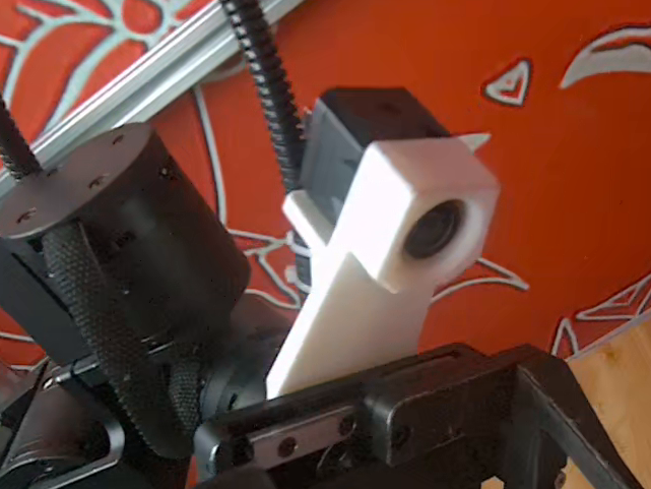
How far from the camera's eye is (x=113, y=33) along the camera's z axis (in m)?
0.560

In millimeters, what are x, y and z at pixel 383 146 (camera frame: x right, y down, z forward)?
(16, -22, 170)

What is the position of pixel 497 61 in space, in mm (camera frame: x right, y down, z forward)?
(145, -139, 560)

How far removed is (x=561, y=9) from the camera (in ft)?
1.758

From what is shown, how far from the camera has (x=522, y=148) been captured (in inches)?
23.59

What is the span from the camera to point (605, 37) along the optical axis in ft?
1.791

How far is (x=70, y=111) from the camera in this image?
59.2 cm

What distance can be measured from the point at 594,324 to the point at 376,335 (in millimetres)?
582

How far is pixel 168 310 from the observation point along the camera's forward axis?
246mm

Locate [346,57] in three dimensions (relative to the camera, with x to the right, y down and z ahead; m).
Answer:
(0.024, -0.135, 0.562)

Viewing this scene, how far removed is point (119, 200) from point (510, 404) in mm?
136

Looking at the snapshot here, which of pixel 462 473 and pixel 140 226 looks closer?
pixel 462 473

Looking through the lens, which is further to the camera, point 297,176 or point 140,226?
point 140,226

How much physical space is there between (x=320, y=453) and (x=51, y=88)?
469 mm

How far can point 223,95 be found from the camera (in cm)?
58.1

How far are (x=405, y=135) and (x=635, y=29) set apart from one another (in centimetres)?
45.8

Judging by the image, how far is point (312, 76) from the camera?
0.572 metres

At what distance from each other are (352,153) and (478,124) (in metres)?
0.441

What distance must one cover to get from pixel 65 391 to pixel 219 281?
91 millimetres

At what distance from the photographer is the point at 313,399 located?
0.615ft
